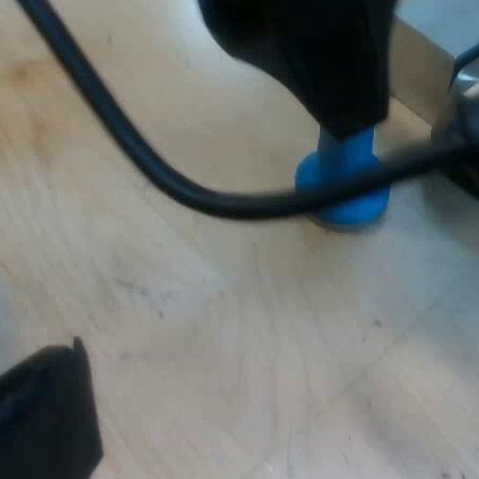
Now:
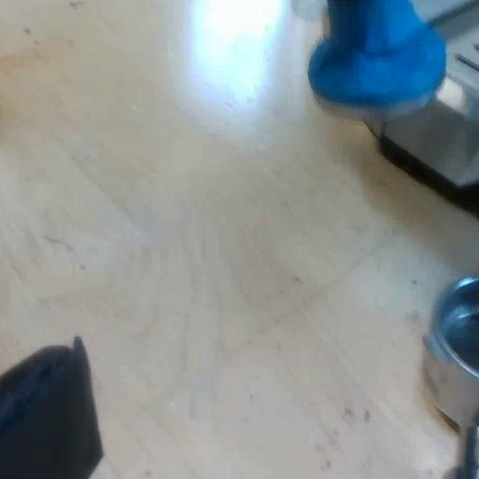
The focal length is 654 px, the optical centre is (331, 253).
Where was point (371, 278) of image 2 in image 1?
[451, 322]
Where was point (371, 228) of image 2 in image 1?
[445, 263]
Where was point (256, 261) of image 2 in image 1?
[333, 304]
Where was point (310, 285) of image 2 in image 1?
[391, 331]
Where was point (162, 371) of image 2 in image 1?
[256, 432]
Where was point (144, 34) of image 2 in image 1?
[185, 29]
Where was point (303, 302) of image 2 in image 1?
[386, 351]
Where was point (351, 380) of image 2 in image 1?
[443, 439]
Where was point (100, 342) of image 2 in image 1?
[190, 400]
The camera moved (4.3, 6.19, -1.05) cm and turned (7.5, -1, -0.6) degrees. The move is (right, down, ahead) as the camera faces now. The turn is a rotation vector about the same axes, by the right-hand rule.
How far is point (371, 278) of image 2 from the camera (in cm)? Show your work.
Same point in image 1: (451, 322)
Lens distortion: small
Corrected for the turn = (451, 322) rotated by (-7.5, 1, 0.6) degrees = (465, 412)
Shift in y = 412 - 278 = 134 px
Pixels from centre = 412 - 253 = 159 px
Depth = (focal length × move down - pixels from centre × move ahead) / shift = (654 × 6.19 - 159 × (-1.05)) / 134 = (4048.26 - (-166.95)) / 134 = 4215.21 / 134 = 31.5 cm
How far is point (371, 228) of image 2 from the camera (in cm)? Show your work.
Same point in image 1: (445, 263)
Lens distortion: small
Corrected for the turn = (445, 263) rotated by (-7.5, 1, 0.6) degrees = (458, 351)
Shift in y = 351 - 228 = 123 px
Pixels from centre = 351 - 253 = 98 px
Depth = (focal length × move down - pixels from centre × move ahead) / shift = (654 × 6.19 - 98 × (-1.05)) / 123 = (4048.26 - (-102.9)) / 123 = 4151.16 / 123 = 33.7 cm
